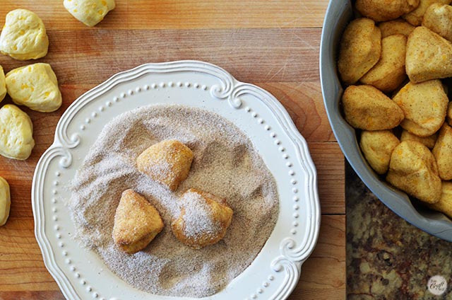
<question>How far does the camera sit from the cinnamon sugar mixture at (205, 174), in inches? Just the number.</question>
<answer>26.4</answer>
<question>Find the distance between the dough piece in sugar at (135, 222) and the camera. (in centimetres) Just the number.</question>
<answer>64.9</answer>
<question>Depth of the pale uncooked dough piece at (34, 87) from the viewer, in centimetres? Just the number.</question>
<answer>67.7</answer>
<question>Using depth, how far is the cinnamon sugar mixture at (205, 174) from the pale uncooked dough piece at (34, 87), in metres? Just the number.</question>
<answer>0.154</answer>
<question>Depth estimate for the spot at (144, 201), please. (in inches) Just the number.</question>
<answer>26.2</answer>
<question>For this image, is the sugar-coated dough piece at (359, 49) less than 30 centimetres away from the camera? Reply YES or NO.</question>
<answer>NO.</answer>
